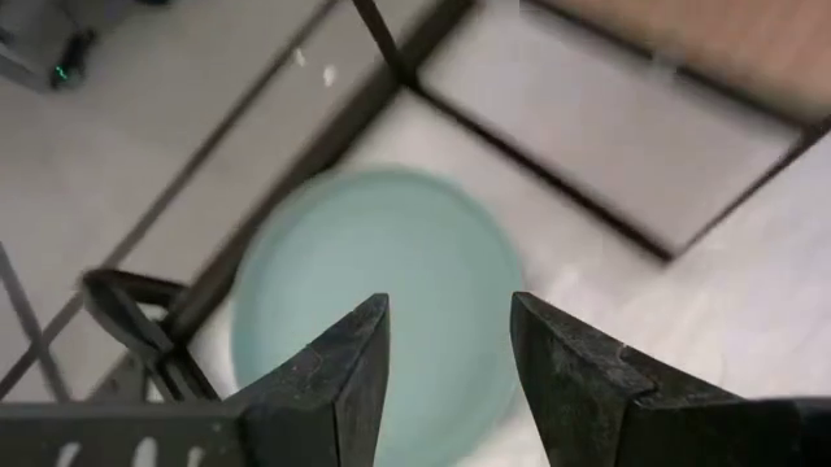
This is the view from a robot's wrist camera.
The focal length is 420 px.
Q: from the fingertips, is the teal plate at (388, 280) under 8.7 cm away
Yes or no?
A: no
